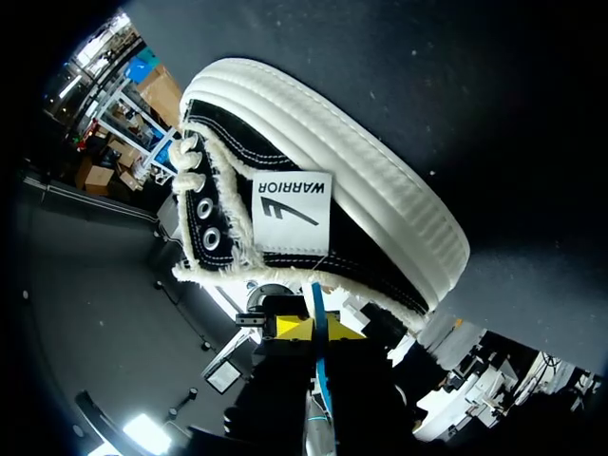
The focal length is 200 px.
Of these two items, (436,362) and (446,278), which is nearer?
(446,278)

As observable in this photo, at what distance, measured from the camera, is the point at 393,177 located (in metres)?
0.076

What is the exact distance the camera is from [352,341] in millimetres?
79

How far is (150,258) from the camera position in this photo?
257.3 centimetres

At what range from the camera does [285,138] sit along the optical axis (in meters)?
0.078

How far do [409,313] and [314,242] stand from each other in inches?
2.24

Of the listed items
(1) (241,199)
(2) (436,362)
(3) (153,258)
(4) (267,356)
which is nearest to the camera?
(4) (267,356)

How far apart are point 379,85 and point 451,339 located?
151.6cm

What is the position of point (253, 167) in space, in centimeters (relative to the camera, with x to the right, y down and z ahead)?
(-3.0, -3.5, 8.7)

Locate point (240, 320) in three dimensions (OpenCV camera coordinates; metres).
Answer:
(-0.089, 0.093, 0.210)

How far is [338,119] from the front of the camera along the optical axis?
75 mm

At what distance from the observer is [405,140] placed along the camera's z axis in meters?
0.066

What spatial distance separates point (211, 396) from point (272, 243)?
119.41 inches

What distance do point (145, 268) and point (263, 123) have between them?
3748mm

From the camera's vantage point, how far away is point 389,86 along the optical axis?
0.159 ft

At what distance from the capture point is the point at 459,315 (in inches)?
6.52

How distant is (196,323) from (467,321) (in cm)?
320.1

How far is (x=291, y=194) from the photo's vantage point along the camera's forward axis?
0.078 meters

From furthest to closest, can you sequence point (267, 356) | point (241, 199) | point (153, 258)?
1. point (153, 258)
2. point (241, 199)
3. point (267, 356)

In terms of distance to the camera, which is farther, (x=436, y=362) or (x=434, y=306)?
(x=436, y=362)

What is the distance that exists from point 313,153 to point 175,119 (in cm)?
92.5

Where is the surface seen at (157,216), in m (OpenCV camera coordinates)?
(-2.848, -0.460, 2.713)

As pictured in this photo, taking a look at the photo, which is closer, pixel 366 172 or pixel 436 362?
pixel 366 172
